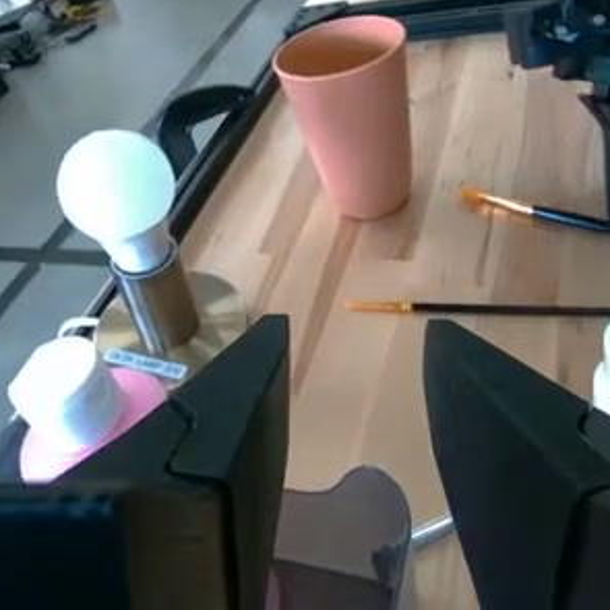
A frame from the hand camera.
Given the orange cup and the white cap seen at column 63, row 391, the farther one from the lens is the orange cup.
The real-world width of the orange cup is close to 7.1 cm.
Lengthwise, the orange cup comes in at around 13.6 cm.
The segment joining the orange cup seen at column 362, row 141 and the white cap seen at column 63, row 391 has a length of 28.6 cm.
